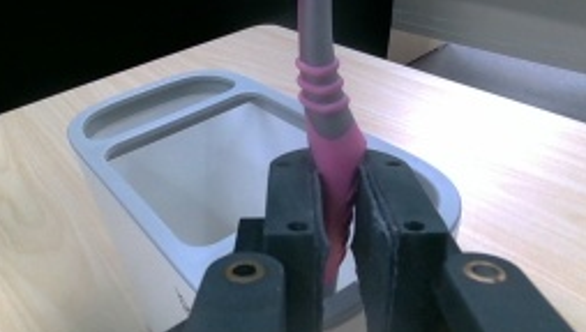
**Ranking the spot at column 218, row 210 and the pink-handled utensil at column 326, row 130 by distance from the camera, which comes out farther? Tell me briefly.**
The spot at column 218, row 210 is more distant.

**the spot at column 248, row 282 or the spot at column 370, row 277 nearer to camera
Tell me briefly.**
the spot at column 248, row 282

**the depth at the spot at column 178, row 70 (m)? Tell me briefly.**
Around 0.532 m.

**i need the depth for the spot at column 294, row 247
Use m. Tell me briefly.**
0.076 m or so.

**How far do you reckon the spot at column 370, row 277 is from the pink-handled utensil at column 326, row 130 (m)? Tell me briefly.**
~0.029 m

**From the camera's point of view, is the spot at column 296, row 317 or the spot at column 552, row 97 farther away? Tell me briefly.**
I'd go with the spot at column 552, row 97.

